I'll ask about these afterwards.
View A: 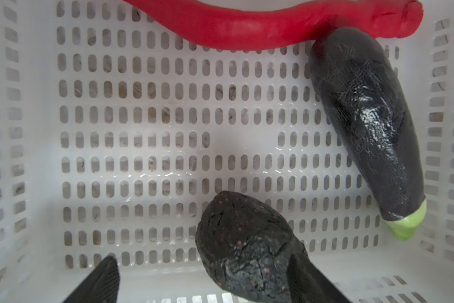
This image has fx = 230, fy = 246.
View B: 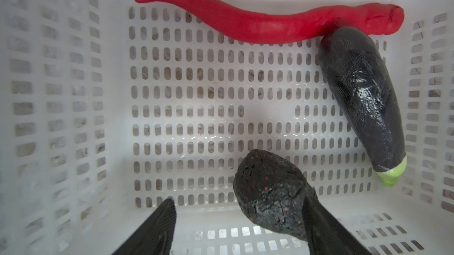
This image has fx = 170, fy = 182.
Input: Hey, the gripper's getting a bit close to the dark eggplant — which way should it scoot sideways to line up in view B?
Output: right
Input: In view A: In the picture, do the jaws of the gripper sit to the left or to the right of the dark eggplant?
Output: left
